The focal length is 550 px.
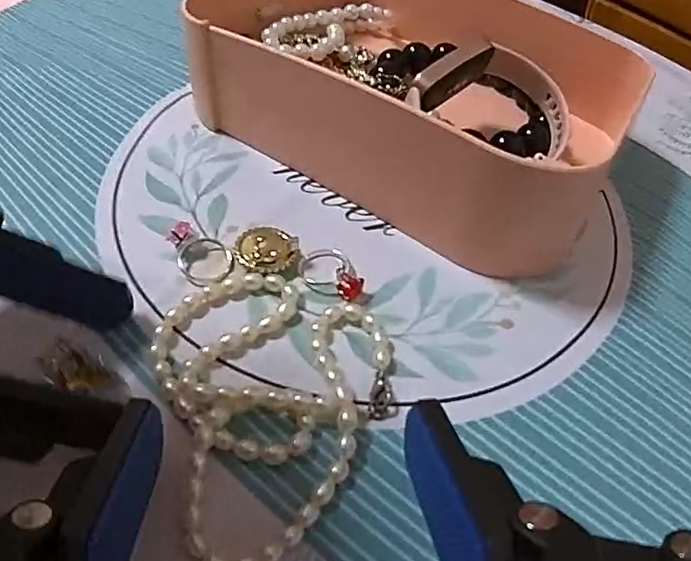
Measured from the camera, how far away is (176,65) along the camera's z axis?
248 mm

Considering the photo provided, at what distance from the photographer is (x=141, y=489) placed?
96 mm

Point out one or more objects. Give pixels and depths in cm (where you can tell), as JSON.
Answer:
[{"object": "gold medallion", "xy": [268, 249], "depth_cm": 16.8}, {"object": "pearl necklace", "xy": [269, 397]}, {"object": "pink tray", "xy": [477, 218], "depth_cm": 15.7}]

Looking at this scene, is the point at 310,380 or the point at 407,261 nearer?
the point at 310,380

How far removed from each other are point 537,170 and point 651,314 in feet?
0.245

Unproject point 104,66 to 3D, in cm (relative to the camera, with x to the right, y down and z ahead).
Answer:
(-12.4, -11.2, 24.7)

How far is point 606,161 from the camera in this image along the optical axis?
14.1cm

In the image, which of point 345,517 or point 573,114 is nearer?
point 345,517

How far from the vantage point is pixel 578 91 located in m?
0.230

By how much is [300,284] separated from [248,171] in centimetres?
5.7

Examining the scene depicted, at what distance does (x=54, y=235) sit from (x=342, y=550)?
0.140m

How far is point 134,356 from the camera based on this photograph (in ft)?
0.470

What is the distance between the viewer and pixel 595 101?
0.227 m

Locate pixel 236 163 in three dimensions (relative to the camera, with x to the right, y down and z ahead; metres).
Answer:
(-0.041, -0.045, 0.200)

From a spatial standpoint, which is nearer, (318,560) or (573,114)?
(318,560)

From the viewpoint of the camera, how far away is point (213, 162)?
19.9cm

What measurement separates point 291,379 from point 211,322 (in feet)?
0.097

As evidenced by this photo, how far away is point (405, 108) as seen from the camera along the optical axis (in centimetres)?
14.8
